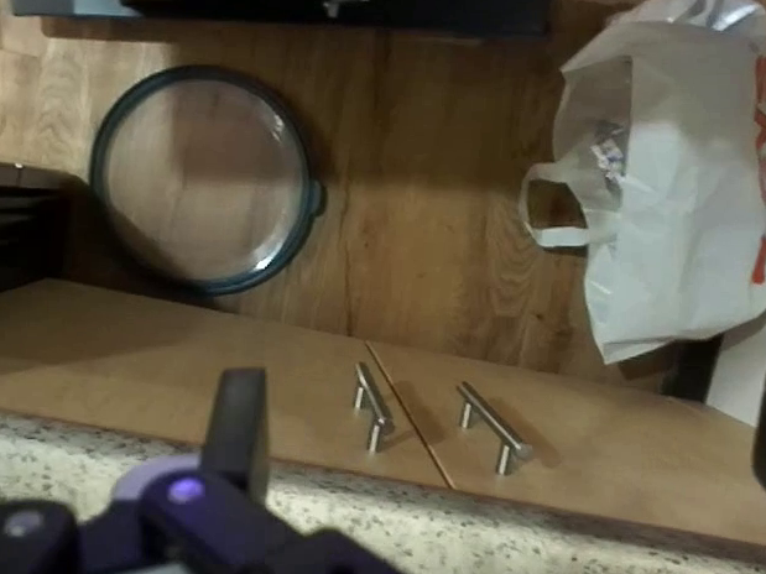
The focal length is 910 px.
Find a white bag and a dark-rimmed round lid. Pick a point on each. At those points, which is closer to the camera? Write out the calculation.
White bag: at (696, 181), depth ≈ 102.4 cm
Dark-rimmed round lid: at (204, 181), depth ≈ 126.4 cm
Compare the depths: 102.4 < 126.4
Closer: white bag
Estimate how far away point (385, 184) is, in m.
1.292
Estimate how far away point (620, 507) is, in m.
0.587
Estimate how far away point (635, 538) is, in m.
0.438
